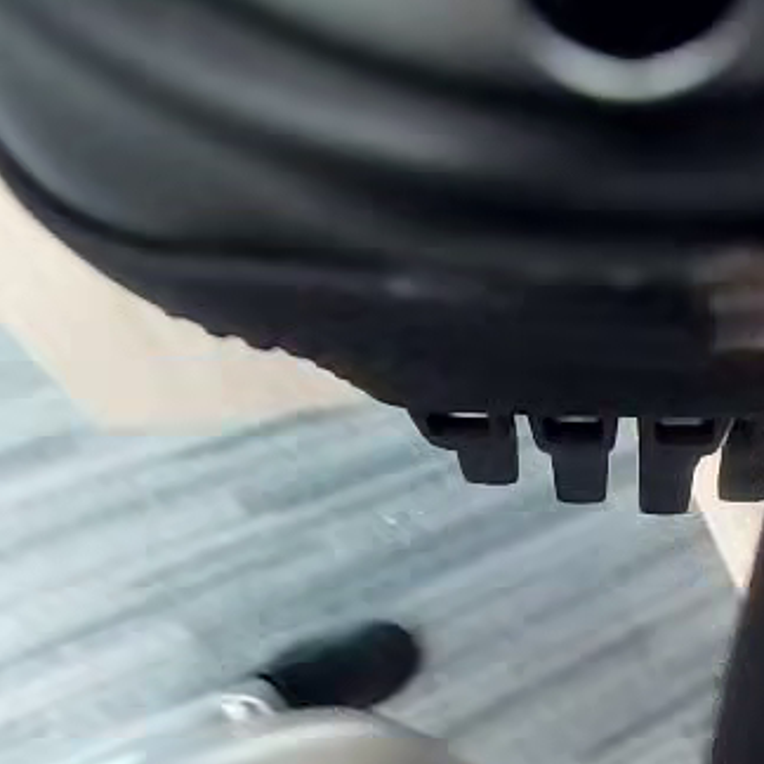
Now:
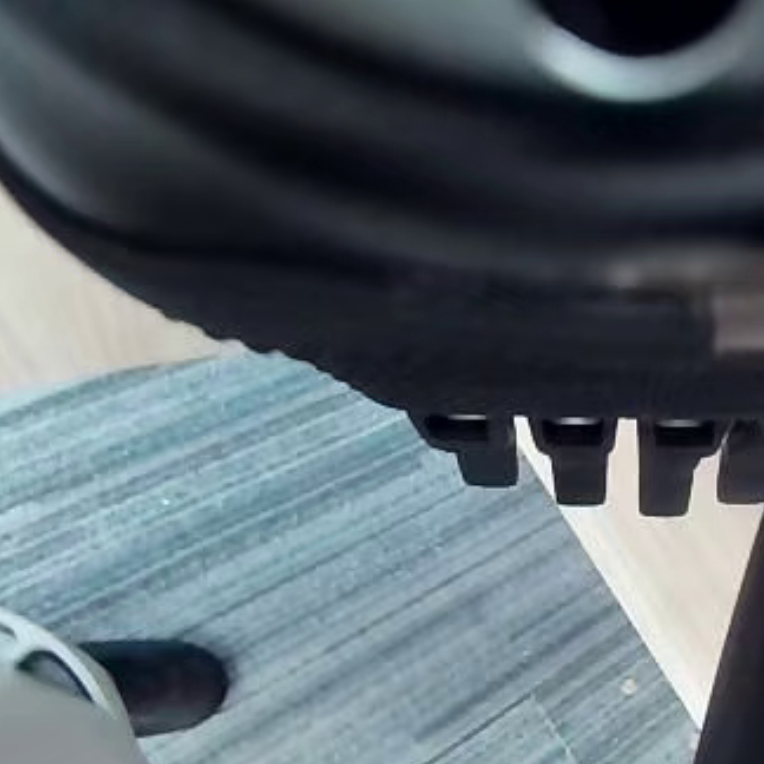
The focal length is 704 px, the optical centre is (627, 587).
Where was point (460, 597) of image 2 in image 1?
[630, 632]
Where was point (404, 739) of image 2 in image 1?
[570, 760]
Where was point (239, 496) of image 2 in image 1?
[450, 519]
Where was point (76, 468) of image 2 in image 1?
[317, 482]
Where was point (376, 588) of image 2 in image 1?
[558, 617]
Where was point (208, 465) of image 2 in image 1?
[426, 489]
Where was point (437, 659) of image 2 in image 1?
[603, 688]
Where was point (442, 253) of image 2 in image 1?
on the gripper
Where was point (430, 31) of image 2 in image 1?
on the gripper
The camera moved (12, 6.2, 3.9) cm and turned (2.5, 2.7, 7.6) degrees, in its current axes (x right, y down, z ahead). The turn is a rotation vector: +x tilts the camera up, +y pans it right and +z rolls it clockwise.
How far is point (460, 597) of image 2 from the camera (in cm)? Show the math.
Same point in image 1: (630, 632)
Lens distortion: small
Without the rotation = (630, 632) rotated by (-2.5, -2.7, -7.6) degrees = (605, 664)
Disparity in x = 605 − 460 = 145 px
Pixels from centre = 605 − 627 = -22 px
Depth = (focal length × move right − pixels from centre × move ahead) / disparity = (704 × 12 − (-22) × 3.9) / 145 = (8448 − (-85.8)) / 145 = 8533.8 / 145 = 58.9 cm
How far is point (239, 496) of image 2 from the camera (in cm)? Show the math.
Same point in image 1: (450, 519)
Lens distortion: small
Without the rotation = (450, 519) rotated by (-2.5, -2.7, -7.6) degrees = (409, 576)
Disparity in x = 409 − 239 = 170 px
Pixels from centre = 409 − 627 = -218 px
Depth = (focal length × move right − pixels from centre × move ahead) / disparity = (704 × 12 − (-218) × 3.9) / 170 = (8448 − (-850.2)) / 170 = 9298.2 / 170 = 54.7 cm
